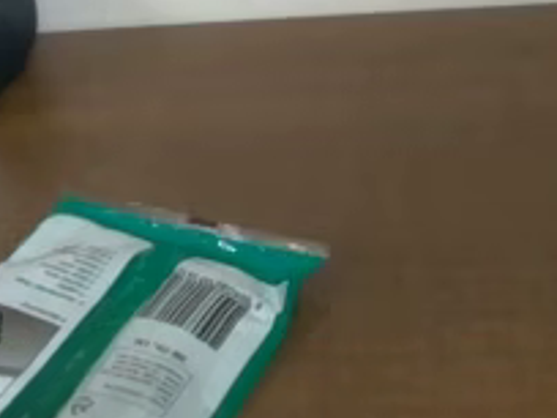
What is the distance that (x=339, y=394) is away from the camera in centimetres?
33.3

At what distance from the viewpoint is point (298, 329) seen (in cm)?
36.2

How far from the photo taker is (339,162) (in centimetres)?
46.1

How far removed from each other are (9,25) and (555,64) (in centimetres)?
33.9

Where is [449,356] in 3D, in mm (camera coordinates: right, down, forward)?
(65, 55, 344)

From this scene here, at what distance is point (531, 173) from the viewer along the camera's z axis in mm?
435

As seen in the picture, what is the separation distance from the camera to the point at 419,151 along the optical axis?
46.1 centimetres

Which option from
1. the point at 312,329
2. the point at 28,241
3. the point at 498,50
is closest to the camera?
the point at 312,329

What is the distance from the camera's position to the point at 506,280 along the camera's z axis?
1.232ft

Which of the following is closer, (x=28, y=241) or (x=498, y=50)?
(x=28, y=241)

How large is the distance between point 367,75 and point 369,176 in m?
0.109

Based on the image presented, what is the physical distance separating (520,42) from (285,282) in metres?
0.274

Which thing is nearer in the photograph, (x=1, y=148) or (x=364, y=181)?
(x=364, y=181)

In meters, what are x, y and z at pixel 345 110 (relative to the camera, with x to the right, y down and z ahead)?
(0.038, -0.057, 0.504)

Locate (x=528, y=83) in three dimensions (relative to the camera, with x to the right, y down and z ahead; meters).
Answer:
(0.145, -0.074, 0.510)

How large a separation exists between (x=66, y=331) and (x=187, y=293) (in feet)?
0.161

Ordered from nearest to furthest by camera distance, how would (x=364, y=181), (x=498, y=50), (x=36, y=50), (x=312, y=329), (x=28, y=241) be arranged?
(x=312, y=329) → (x=28, y=241) → (x=364, y=181) → (x=498, y=50) → (x=36, y=50)

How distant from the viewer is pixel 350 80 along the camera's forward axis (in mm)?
534

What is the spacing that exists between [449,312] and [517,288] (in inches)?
1.27

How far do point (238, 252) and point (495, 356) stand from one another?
11.4 cm

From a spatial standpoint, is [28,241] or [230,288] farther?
[28,241]

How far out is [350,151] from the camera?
0.467 m

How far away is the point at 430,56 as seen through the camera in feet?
1.799
